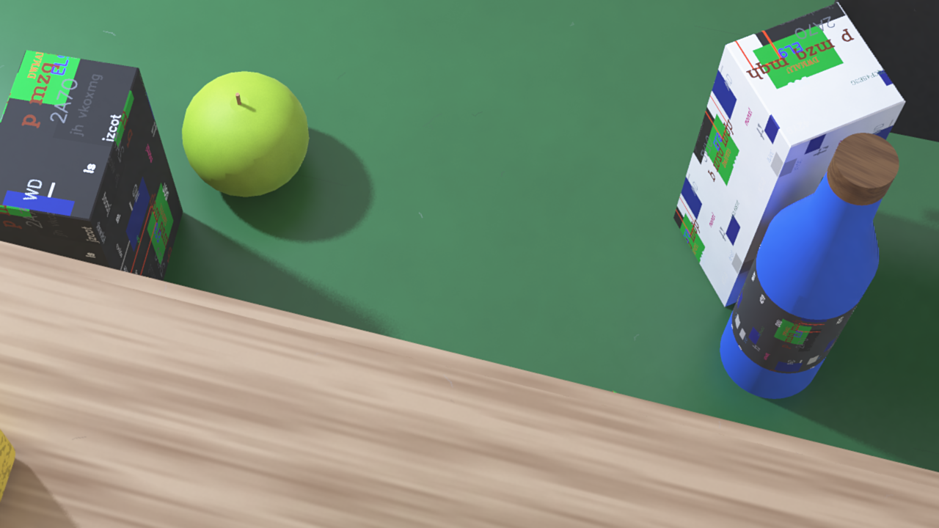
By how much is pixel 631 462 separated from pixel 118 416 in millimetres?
125

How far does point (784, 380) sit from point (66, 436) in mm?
588

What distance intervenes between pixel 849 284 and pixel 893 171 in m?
0.085

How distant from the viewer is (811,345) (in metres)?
0.841

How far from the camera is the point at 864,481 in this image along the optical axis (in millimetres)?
369

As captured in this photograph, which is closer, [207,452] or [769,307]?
[207,452]

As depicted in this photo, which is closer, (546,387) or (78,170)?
(546,387)

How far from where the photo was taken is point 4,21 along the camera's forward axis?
101.9cm

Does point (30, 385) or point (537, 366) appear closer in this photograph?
point (30, 385)

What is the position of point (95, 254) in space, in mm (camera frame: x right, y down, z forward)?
(-197, -5, 807)

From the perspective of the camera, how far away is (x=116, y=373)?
0.377 metres

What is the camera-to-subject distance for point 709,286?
37.16 inches

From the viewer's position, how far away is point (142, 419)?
37.2 cm

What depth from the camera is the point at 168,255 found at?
939 millimetres

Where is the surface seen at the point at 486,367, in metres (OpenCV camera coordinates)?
(0.004, 0.026, 0.380)

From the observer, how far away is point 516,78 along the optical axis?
1.008m

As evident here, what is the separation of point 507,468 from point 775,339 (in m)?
0.499

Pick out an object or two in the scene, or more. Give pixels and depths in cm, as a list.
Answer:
- box (86, 166): 78.5 cm
